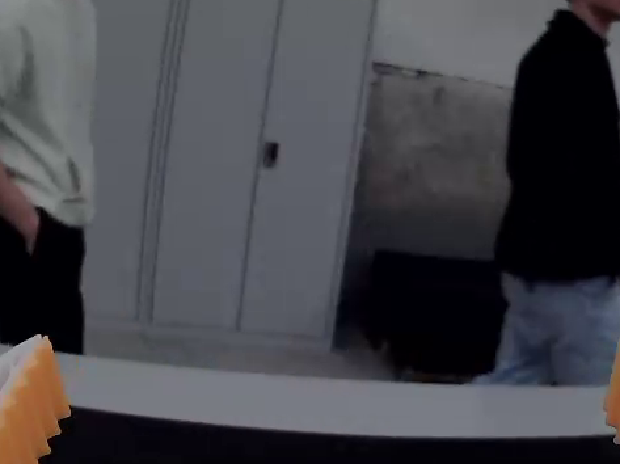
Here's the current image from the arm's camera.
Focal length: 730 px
Depth to the point at (576, 418), please.
[a] 2ft
[b] 1ft
[c] 4ft
c
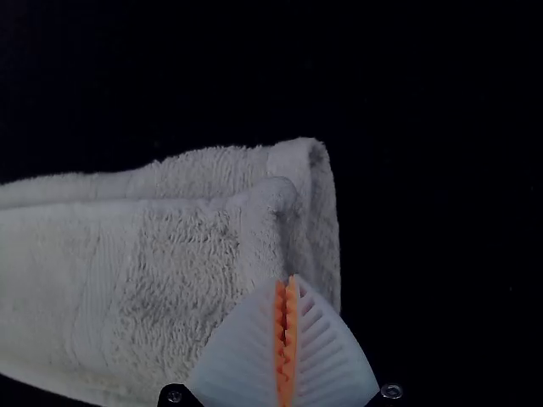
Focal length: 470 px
Depth to the point at (20, 55), please. A rough figure will do.
1ft
